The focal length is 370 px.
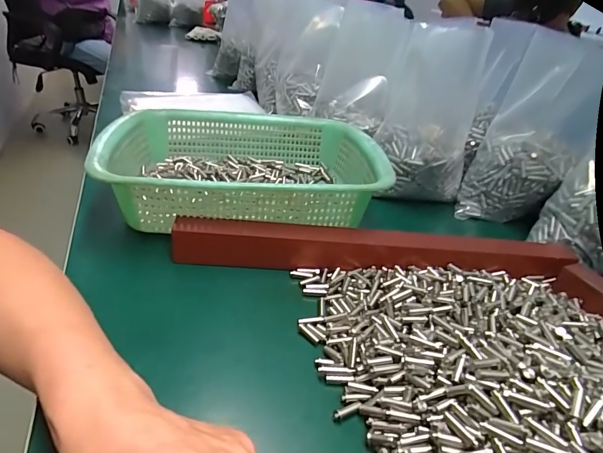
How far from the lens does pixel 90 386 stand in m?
0.188

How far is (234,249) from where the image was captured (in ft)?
1.143

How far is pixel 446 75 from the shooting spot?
47.0 centimetres

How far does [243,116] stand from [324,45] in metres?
0.231

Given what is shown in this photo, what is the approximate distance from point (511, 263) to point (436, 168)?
0.147 metres

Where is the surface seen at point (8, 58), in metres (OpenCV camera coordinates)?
(-1.585, -0.910, 2.024)

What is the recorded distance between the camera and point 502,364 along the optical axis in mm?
233

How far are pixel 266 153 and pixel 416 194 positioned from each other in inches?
8.57

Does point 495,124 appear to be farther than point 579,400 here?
Yes

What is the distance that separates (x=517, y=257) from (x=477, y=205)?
132 millimetres

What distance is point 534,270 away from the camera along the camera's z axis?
0.382 m

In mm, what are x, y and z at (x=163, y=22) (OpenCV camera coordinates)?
(-554, -817, 1501)

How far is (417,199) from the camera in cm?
51.8

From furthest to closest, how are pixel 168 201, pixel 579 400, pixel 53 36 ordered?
pixel 53 36, pixel 168 201, pixel 579 400

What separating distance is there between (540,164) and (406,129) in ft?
0.557

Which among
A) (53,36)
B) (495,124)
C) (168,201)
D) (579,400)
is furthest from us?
(53,36)

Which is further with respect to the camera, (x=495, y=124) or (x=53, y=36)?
(x=53, y=36)

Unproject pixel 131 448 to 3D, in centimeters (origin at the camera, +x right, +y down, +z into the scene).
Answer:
(-7.3, 9.6, 16.2)

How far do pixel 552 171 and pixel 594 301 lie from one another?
0.553 ft

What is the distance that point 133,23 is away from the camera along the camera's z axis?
1553mm

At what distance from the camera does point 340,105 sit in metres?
0.572

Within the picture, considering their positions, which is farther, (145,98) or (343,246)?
(145,98)

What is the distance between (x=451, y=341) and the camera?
27.4 centimetres
